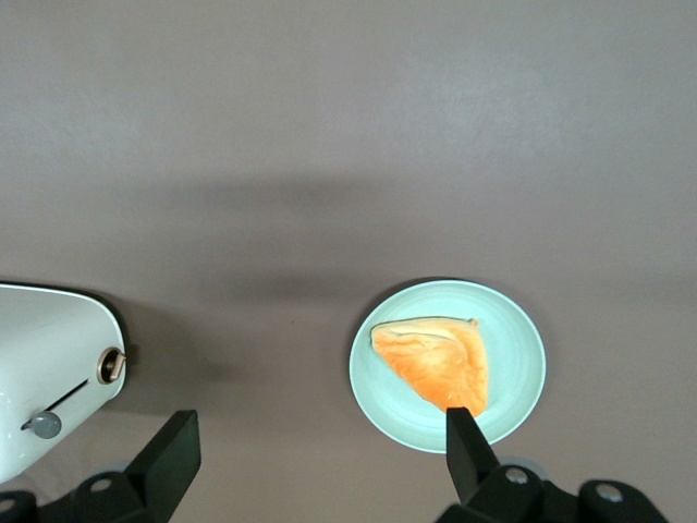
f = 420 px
- Give me the range from the camera to pixel column 122, row 327.
- ~482mm
- How far away from the viewer does pixel column 195, row 426 sit?
- ~135mm
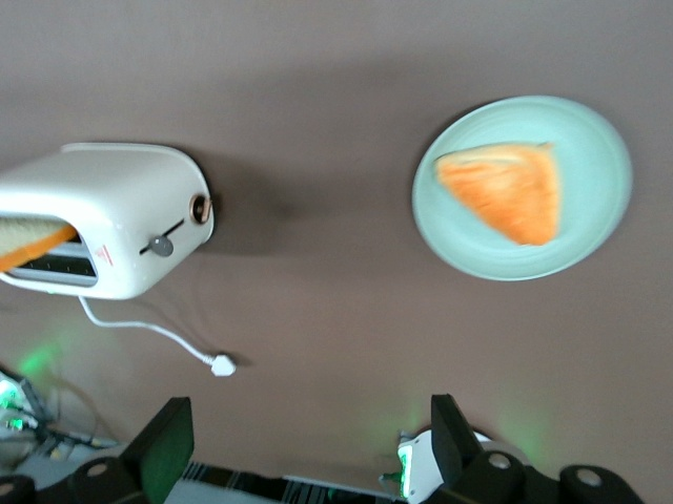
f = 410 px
- Give me the range from the camera to pixel column 398, row 407.
- ~644mm
- How far away from the viewer does pixel column 46, row 420 sit?
- ~969mm
